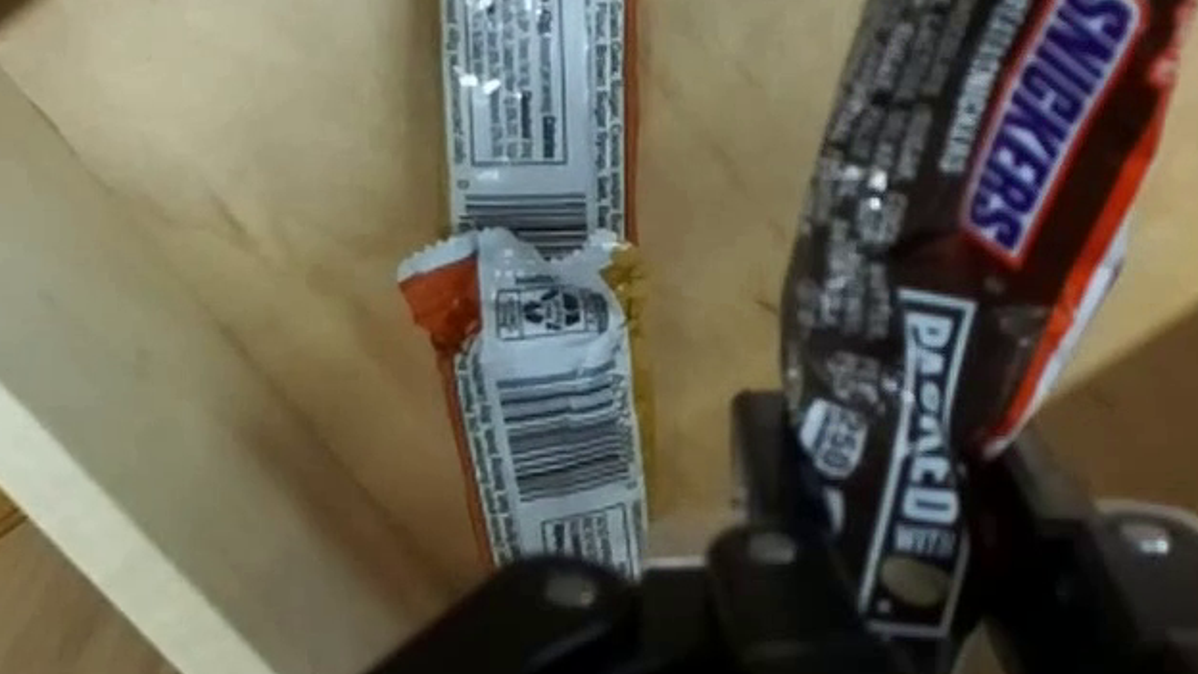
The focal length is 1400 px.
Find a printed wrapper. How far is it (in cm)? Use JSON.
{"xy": [523, 313], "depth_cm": 26.5}
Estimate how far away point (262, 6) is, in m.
0.292
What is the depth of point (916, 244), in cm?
13.5
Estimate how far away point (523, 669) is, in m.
0.110
